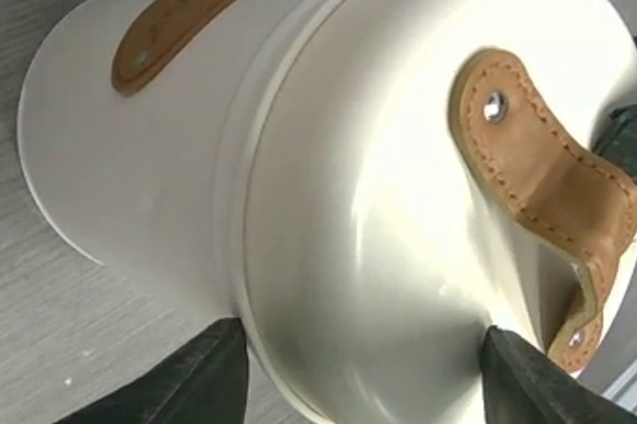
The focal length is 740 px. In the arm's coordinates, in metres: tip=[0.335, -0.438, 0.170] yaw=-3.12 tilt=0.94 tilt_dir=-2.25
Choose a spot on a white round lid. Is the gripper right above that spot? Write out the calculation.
White round lid: at (382, 260)
Going straight down, the gripper lands at: (360, 337)
Offset right in the picture ≈ -0.009 m (measured parallel to the ground, though from here the point appears right of the landing spot)
Offset up in the picture ≈ 0.020 m
Picture right, in the arm's axes = (cos(yaw), sin(yaw)) = (cos(-3.12), sin(-3.12)) = (-1.000, -0.022)
Picture up, in the arm's axes = (-sin(yaw), cos(yaw)) = (0.022, -1.000)
Move = offset right × picture right + offset up × picture up = -0.009 × (-1.000, -0.022) + 0.020 × (0.022, -1.000) = (0.009, -0.020) m
Goal = tip + move = (0.335, -0.438) + (0.009, -0.020) = (0.344, -0.458) m
Distance to move = √(0.009² + (-0.020)²) = 0.022 m
Lined up (within 0.02 m)? 0.022 ≥ 0.02, so no
